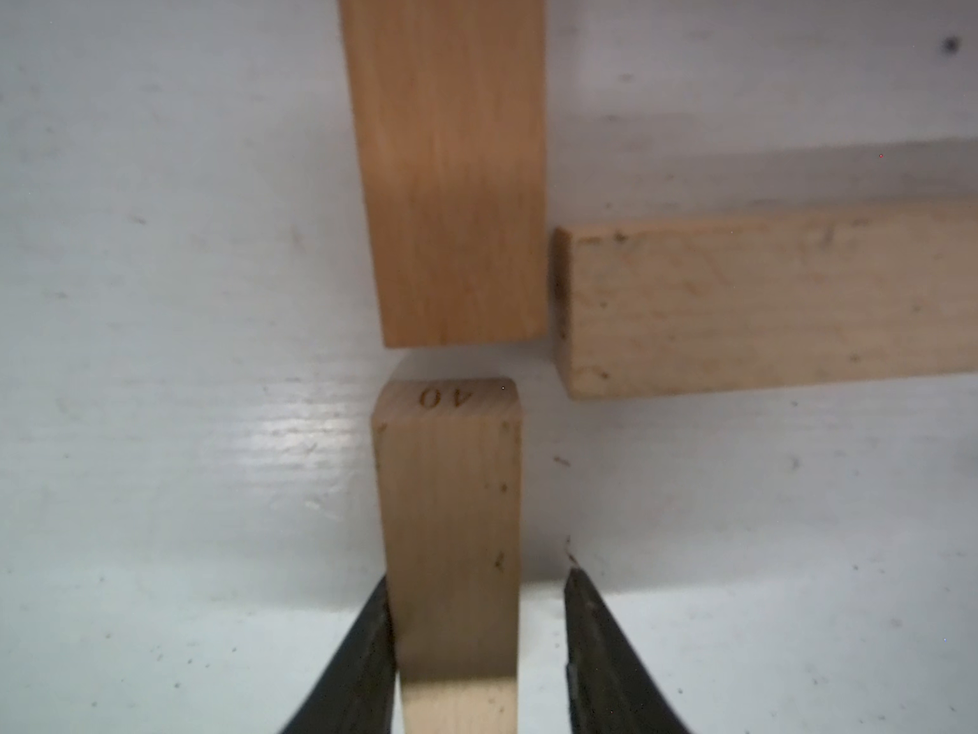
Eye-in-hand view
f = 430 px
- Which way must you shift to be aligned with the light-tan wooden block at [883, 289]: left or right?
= right
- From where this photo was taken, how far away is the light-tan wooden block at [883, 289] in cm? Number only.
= 5.8
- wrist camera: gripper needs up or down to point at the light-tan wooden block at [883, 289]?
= up
